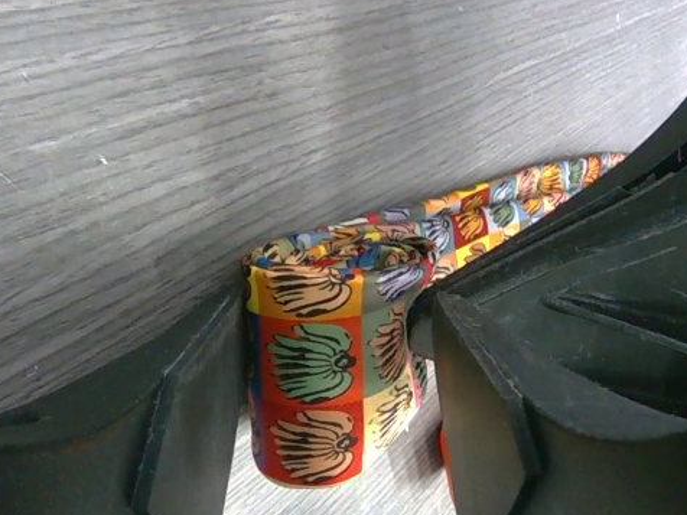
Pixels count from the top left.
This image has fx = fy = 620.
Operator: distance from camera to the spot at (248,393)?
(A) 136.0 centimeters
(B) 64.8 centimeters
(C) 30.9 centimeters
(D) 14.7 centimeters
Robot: (D)
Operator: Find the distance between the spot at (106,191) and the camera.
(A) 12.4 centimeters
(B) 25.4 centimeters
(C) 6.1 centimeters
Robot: (A)
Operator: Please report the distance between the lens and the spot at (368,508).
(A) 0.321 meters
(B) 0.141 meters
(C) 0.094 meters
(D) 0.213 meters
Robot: (D)
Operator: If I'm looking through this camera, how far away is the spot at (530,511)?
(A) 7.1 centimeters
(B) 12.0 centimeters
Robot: (A)
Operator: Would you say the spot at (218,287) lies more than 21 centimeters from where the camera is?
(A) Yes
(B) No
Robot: (B)
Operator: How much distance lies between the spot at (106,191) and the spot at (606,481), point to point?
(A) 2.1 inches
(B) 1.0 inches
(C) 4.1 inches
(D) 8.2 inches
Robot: (C)
